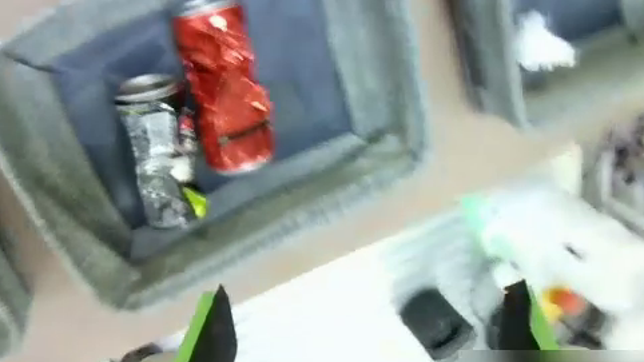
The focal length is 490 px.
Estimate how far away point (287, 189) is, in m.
0.411
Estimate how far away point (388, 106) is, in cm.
40.9
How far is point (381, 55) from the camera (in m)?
0.386
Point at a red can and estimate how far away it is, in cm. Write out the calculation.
Pixel: (234, 106)
Edges: (191, 92), (254, 78)
Span in pixels = √((254 − 191)² + (92 − 78)²) = 65 px
Physical span ≈ 4.6 cm
Depth = focal length × physical span / span in pixels = 490 × 4.6 / 65 = 34.7 cm
